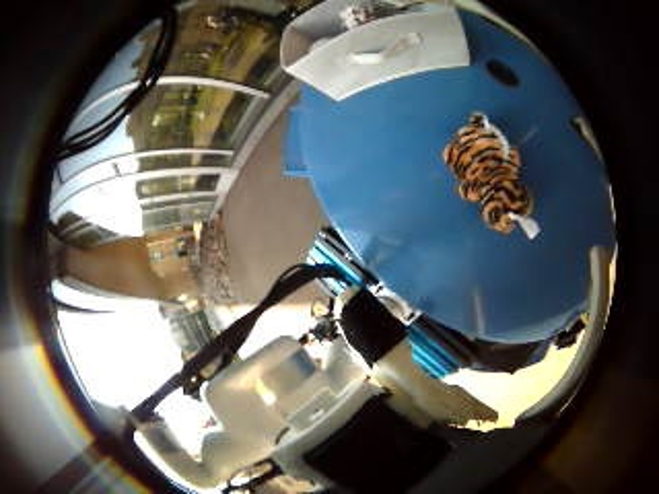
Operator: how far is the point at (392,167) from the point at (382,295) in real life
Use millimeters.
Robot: Approximately 304 mm.
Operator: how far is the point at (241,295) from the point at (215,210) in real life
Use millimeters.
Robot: Approximately 2298 mm.
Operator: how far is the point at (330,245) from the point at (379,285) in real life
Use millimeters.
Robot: Approximately 184 mm.
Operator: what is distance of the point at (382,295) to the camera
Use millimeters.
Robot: It's about 385 mm away.
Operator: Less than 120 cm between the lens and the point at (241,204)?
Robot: no
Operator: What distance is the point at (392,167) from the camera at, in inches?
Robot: Maybe 10.7 in.
